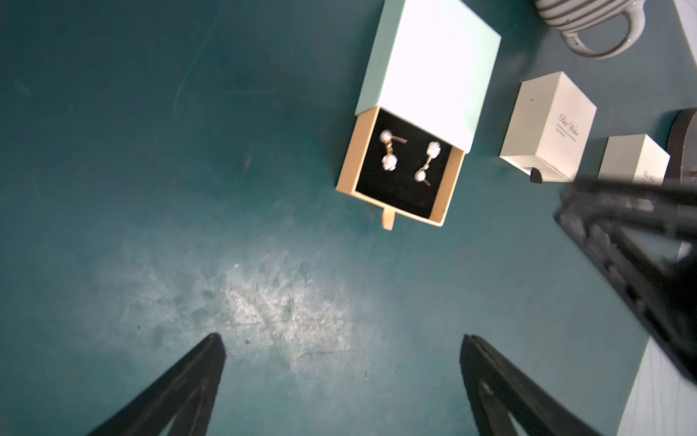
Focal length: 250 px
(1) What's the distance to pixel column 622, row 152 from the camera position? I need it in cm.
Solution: 32.8
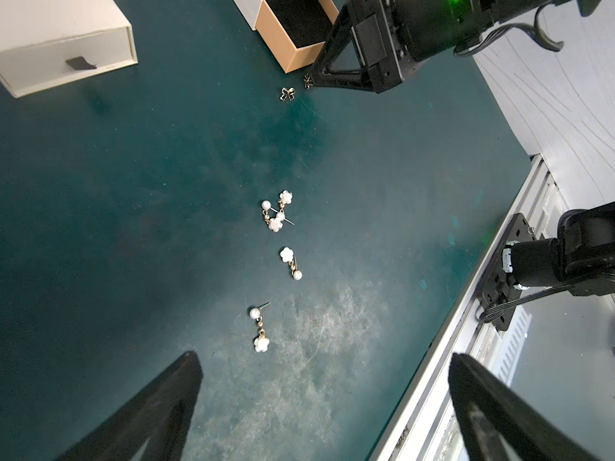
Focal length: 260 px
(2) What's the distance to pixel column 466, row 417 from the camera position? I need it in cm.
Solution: 8.4
